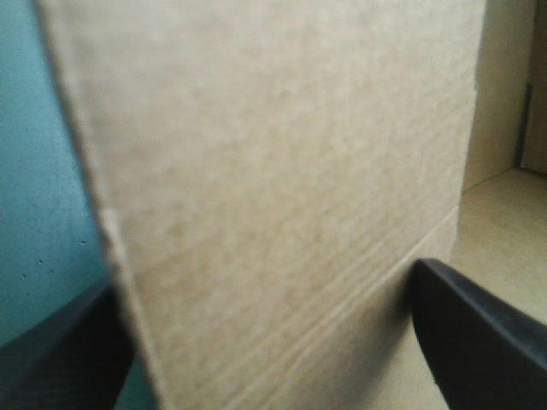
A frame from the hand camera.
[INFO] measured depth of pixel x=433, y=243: 124 millimeters
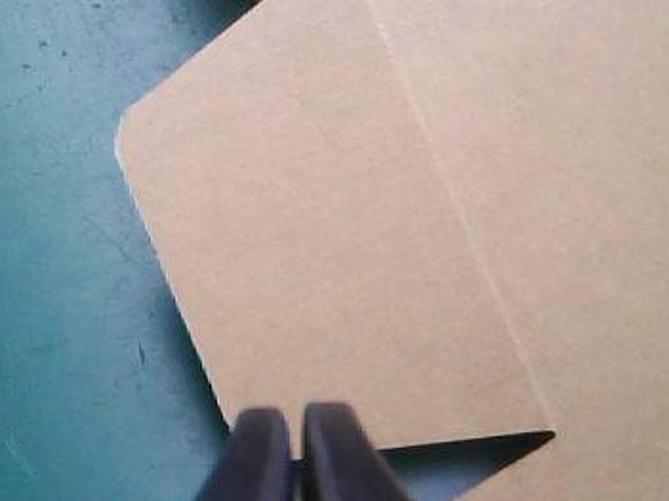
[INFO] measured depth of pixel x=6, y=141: 381 millimeters
